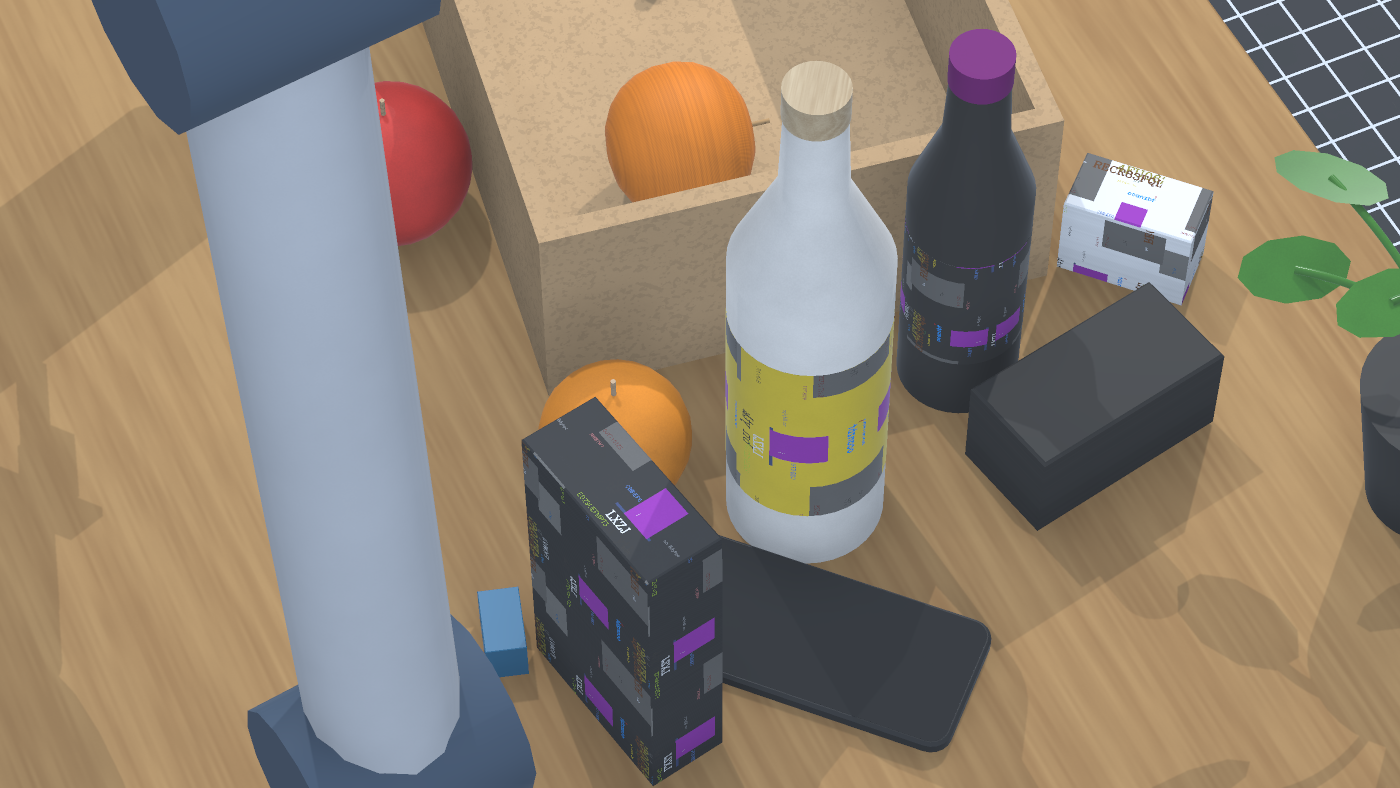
**how long is the block at (1093, 405) actually, not in the image**
around 12 cm

**How wide is the block at (1093, 405), for grasping purposes?**
Somewhere near 8 cm.

**I want to know how far the box at (625, 589) is from the camera.**
It's roughly 161 cm from the lens.

**In the actual world, the block at (1093, 405) is how far from the phone at (846, 648)?**
About 16 cm apart.

